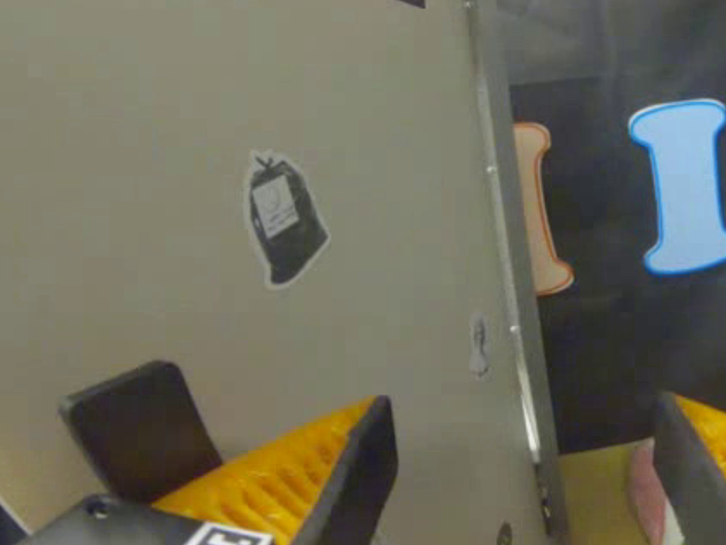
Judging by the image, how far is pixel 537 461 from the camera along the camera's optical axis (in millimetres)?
459

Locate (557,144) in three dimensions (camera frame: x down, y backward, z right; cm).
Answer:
(-21.8, -78.0, 28.5)

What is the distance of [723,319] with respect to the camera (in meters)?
0.783

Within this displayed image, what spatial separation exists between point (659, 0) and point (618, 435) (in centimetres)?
86.0

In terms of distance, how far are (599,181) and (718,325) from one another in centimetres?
34.6

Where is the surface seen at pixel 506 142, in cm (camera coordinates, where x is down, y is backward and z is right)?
(-10.4, -37.3, 9.8)

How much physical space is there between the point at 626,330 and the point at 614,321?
28 millimetres

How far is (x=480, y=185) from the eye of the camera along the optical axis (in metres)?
0.373

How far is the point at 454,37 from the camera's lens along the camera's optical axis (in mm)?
338

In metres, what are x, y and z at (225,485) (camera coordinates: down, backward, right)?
(0.054, -0.116, -0.034)

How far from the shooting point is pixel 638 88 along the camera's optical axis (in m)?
0.712

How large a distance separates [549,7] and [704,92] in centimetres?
28.1

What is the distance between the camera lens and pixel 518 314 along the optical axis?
1.335 feet

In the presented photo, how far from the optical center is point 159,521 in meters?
0.090

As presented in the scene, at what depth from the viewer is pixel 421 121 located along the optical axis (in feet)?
0.986

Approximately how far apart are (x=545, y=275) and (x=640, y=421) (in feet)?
1.222

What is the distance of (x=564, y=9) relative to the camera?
0.709 metres
